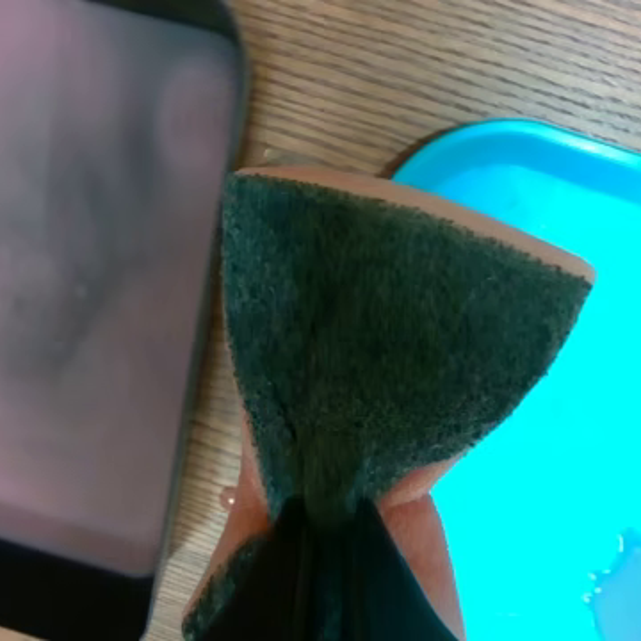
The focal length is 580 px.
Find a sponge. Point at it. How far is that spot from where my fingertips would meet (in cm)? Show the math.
Where the fingertips would meet: at (320, 526), depth ≈ 9.5 cm
Sponge: at (405, 305), depth ≈ 8.9 cm
Forward = object depth − fingertip depth = 8.9 − 9.5 = -0.6 cm
Right of the fingertips ≈ 1.3 cm
Down from the fingertips ≈ -3.6 cm
Distance = √(forward² + right² + down²) = √((-0.6)² + 1.3² + (-3.6)²) = 3.9 cm
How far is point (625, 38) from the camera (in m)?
0.20
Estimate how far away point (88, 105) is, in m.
0.23
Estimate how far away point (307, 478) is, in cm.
8.9
